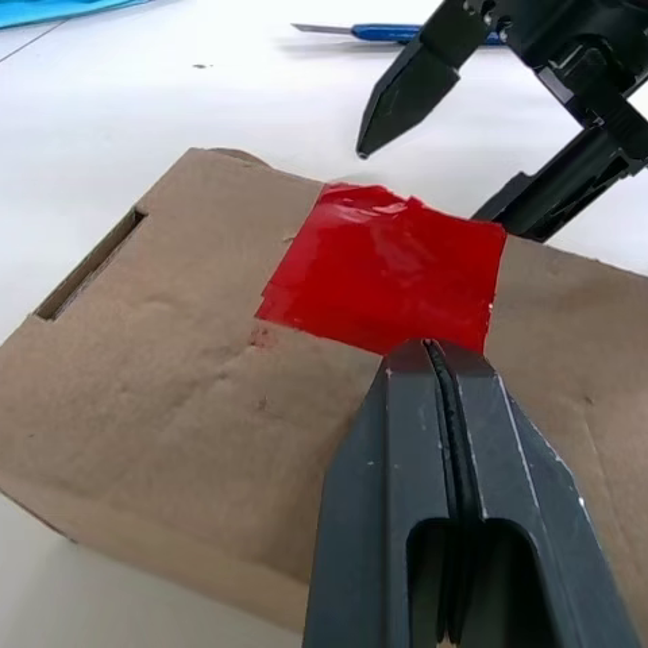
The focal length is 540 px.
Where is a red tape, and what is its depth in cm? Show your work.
Location: (381, 270)
Edges: (290, 244), (491, 302)
Size in the image = √((491 - 290)² + (302 - 244)²) = 209 px
Physical size ≈ 4.8 cm
Depth = focal length · physical size / size in the image = 540 · 4.8 / 209 = 12.4 cm
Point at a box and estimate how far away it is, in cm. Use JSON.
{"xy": [168, 425], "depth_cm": 9.4}
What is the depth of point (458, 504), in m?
0.060
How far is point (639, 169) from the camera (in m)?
0.164
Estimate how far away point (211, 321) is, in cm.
10.9
